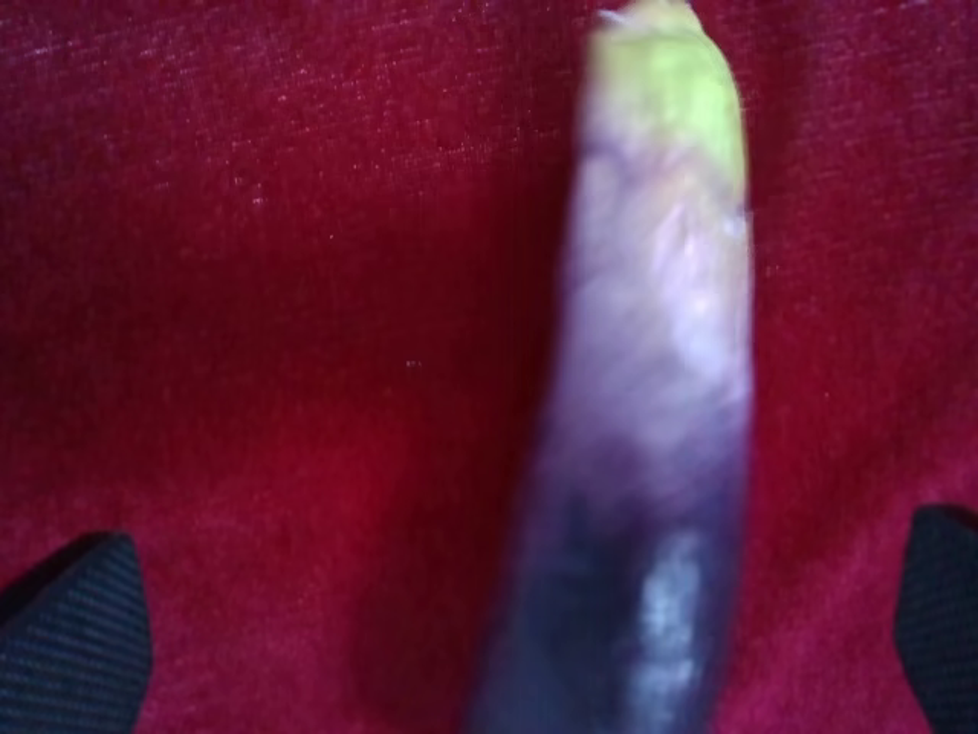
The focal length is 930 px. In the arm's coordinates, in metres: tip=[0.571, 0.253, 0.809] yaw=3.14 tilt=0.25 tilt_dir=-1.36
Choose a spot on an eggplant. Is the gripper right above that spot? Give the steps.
Eggplant: pixel (657, 383)
Going straight down, the gripper lands at: (528, 454)
Gap right in the image ~ 0.024 m
Gap up in the image ~ 0.016 m
Image right, in the arm's axes = (cos(yaw), sin(yaw)) = (cos(3.14), sin(3.14)) = (-1.000, 0.002)
Image up, in the arm's axes = (-sin(yaw), cos(yaw)) = (-0.002, -1.000)
Move = gap right * image right + gap up * image up = 0.024 * (-1.000, 0.002) + 0.016 * (-0.002, -1.000) = (-0.024, -0.016) m
New position = tip + move = (0.571, 0.253) + (-0.024, -0.016) = (0.547, 0.237) m
Distance to move = sqrt((-0.024)**2 + (-0.016)**2) = 0.029 m
Lined up (within 0.02 m)? 0.029 >= 0.02, so no
